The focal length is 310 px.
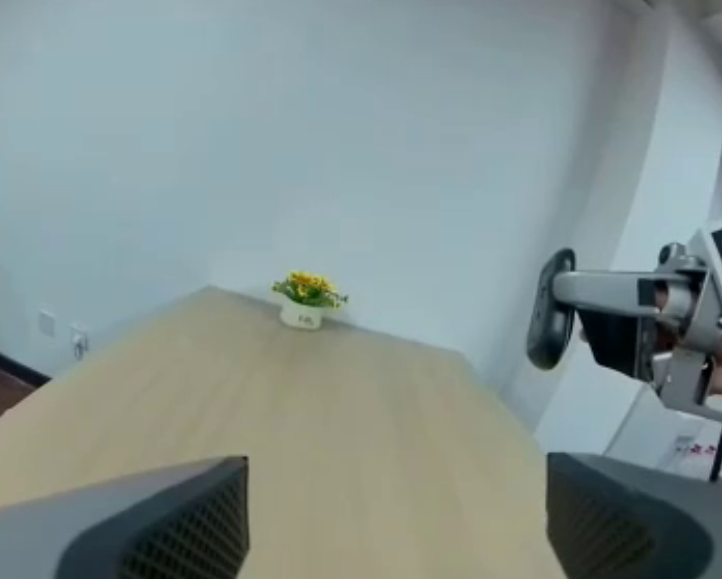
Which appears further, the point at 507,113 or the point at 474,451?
the point at 507,113

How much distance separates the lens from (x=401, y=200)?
110.7cm

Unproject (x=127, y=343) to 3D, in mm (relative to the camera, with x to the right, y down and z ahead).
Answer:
(-510, 107, 611)

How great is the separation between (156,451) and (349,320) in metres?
0.862

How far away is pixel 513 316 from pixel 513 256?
26.1cm

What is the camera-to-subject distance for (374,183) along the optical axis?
109.2 centimetres

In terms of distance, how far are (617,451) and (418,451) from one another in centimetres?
152.8

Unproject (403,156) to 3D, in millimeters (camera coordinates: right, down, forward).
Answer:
(142, -476, 1073)

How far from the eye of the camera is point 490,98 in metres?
1.029

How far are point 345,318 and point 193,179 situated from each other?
75.4cm

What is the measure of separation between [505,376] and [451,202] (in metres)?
0.810

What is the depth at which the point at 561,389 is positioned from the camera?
108.5cm

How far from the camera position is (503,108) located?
1.037 meters

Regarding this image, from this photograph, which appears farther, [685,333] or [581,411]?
[581,411]

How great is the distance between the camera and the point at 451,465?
51.5 cm

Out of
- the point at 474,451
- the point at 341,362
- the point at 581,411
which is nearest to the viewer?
the point at 474,451

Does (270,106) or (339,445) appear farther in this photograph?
(270,106)

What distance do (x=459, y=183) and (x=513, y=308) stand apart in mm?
561

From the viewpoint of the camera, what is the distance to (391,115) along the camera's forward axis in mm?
1042

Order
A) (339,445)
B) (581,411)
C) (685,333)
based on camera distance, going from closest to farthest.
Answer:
(685,333), (339,445), (581,411)

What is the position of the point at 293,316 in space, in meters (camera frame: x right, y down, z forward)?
(-0.214, 0.084, 0.988)

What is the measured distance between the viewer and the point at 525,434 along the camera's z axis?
68.4 cm

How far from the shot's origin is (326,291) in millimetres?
1013
